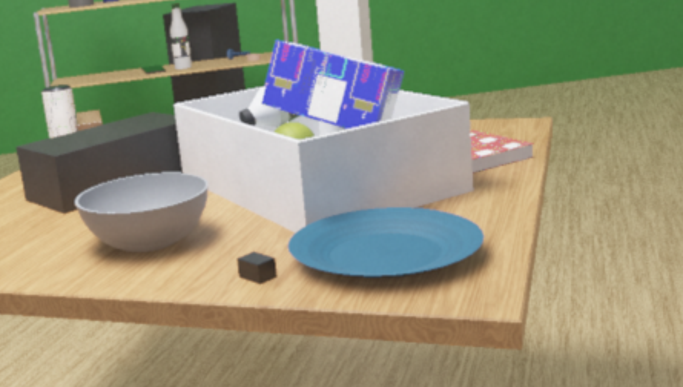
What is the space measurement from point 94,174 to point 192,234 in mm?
244

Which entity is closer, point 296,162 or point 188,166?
point 296,162

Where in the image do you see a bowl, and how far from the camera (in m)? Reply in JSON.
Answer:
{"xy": [148, 223], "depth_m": 1.000}

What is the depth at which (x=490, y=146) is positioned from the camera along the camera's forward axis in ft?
4.339

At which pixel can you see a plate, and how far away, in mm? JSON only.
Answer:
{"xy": [386, 241], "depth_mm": 1019}

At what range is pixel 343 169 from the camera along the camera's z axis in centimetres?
107.0

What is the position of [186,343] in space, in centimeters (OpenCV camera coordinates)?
(-38.6, 37.4, 216.4)

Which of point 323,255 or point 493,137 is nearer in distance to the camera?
point 323,255

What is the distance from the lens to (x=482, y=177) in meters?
1.249

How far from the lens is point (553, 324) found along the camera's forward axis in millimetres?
2146

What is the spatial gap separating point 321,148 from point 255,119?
28.6cm

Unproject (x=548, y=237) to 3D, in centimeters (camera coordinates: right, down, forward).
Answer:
(61.3, 12.9, 269.9)

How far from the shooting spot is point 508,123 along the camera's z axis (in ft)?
5.068

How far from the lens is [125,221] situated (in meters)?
0.995

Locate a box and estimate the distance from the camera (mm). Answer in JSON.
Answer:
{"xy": [97, 158], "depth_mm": 1256}

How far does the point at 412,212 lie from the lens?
1067 mm

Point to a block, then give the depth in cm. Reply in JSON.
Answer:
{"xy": [257, 267], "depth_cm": 92.6}

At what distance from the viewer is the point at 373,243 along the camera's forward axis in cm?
101.7

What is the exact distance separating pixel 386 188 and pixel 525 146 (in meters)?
0.301

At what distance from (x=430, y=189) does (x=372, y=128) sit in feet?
0.423
